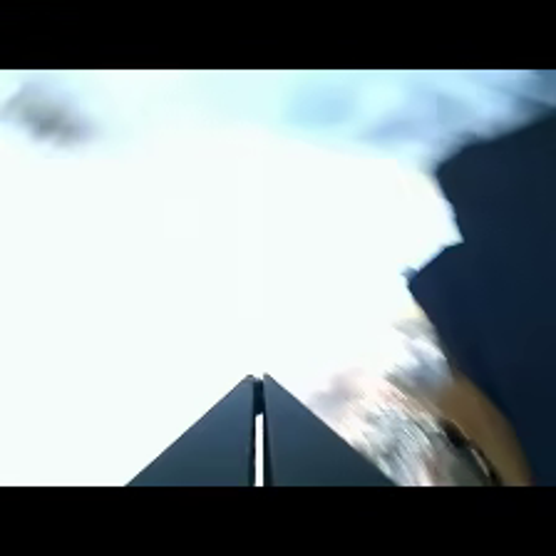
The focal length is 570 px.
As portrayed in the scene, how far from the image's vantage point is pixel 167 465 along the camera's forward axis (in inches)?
4.23

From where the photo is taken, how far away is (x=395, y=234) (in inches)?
21.86

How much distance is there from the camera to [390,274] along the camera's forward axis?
0.55 meters

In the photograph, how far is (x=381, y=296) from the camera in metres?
0.55

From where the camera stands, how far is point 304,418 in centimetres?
13.1

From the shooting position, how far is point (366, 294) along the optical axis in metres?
0.56

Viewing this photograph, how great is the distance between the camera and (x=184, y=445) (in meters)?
0.12

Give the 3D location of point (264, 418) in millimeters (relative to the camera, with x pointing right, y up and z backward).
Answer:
(6, -27, -138)

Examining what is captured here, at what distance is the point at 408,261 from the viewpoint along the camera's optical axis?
1.789 feet

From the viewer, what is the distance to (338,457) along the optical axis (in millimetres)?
112

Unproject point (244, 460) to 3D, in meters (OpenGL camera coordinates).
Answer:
(0.001, -0.030, -0.113)

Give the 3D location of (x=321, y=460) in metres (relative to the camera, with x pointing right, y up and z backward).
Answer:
(0.016, -0.029, -0.110)
